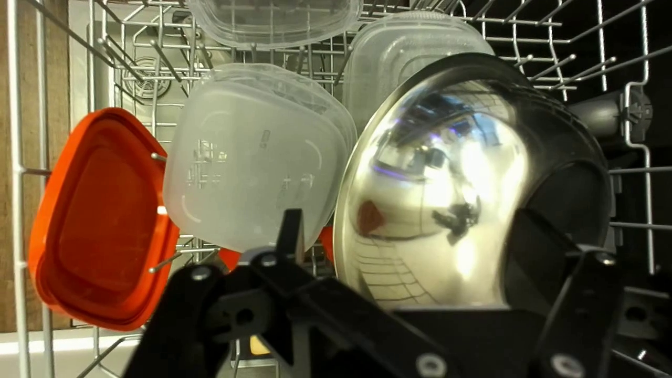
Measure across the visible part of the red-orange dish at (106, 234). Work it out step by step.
Actual size ≈ 16.2 cm
Edge pixels: (77, 318), (143, 126)
Size in the image = √((143 - 77)² + (318 - 126)²) = 203 px
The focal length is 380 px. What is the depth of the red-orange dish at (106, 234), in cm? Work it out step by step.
Depth = focal length × actual size / size in the image = 380 × 16.2 / 203 = 30.3 cm
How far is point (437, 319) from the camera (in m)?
0.09
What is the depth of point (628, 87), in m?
0.38
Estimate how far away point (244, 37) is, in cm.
36.3
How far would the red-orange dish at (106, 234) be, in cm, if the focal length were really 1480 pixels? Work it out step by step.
Depth = focal length × actual size / size in the image = 1480 × 16.2 / 203 = 118.1 cm
